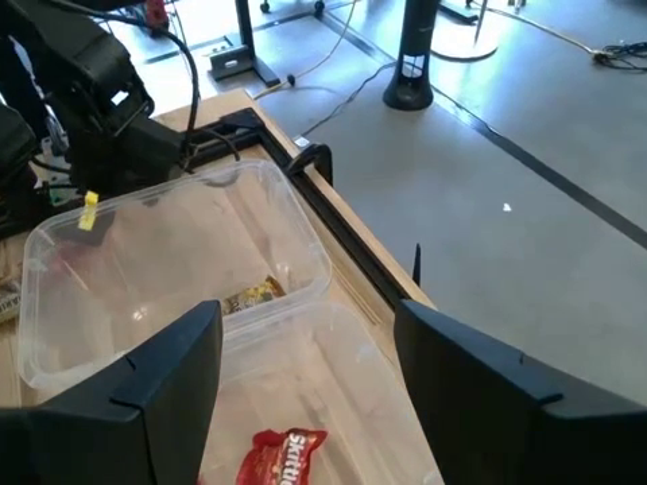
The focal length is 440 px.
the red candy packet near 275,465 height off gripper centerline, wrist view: 10.0in down
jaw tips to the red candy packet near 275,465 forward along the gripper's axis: 7.4in
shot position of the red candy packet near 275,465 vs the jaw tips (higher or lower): lower
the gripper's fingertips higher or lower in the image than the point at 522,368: higher
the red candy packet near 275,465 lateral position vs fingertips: 0.4in to the left
